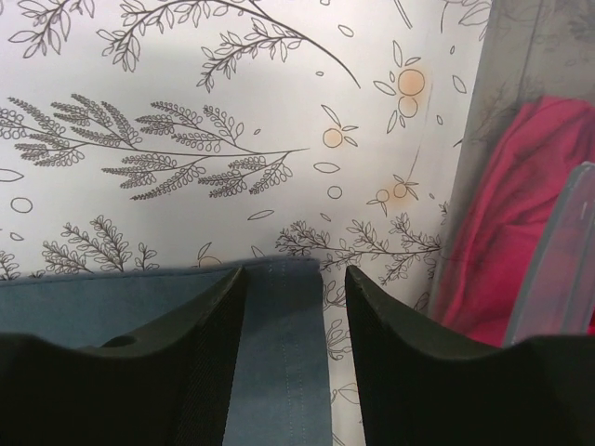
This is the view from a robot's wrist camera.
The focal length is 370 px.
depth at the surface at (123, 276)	0.14 m.
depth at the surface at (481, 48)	0.16 m.
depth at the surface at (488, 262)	0.16 m.
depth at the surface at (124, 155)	0.13 m.
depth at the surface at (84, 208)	0.13 m.
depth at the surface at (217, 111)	0.14 m.
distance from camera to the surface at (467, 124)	0.17 m.
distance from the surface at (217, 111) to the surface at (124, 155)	0.04 m.
